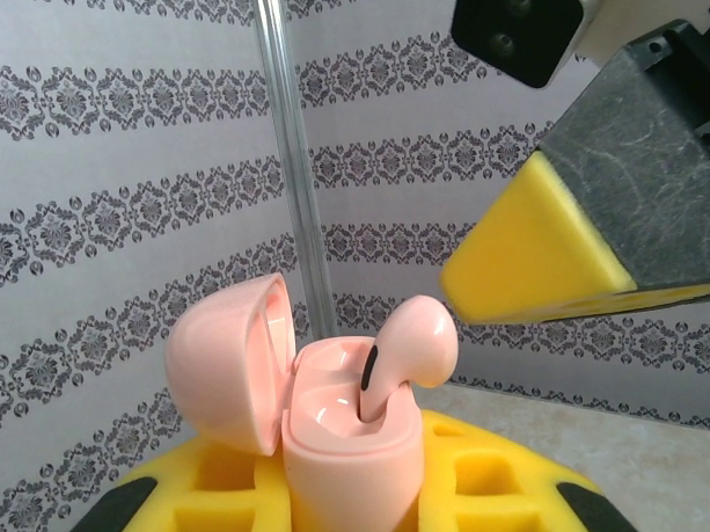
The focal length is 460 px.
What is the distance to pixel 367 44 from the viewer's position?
2.190ft

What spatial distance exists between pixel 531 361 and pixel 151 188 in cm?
59.8

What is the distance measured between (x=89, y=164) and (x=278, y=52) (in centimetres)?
36.1

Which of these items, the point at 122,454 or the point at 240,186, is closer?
the point at 122,454

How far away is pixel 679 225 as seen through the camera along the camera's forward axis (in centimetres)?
9.0

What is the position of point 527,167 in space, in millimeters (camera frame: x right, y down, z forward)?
(37, -21, 97)

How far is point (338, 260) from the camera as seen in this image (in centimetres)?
82.9

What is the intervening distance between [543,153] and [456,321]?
672 mm

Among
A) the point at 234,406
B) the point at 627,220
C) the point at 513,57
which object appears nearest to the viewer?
the point at 234,406

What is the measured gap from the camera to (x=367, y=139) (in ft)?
2.357

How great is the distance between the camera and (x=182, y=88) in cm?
61.2

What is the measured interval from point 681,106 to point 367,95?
641mm

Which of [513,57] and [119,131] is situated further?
[119,131]

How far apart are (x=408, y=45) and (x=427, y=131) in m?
0.121

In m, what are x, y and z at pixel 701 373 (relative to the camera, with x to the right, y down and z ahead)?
(0.447, 0.139, 0.583)

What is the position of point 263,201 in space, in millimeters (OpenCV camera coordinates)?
(-151, -107, 752)

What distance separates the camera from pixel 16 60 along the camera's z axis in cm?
44.9

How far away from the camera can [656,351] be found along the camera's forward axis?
0.603m

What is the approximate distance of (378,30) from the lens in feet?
2.143

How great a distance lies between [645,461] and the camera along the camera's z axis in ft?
1.664

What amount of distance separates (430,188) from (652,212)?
61.4 cm

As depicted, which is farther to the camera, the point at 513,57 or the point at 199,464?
the point at 513,57

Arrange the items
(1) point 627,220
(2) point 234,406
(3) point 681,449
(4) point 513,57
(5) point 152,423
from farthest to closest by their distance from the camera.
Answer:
(5) point 152,423 → (3) point 681,449 → (4) point 513,57 → (1) point 627,220 → (2) point 234,406
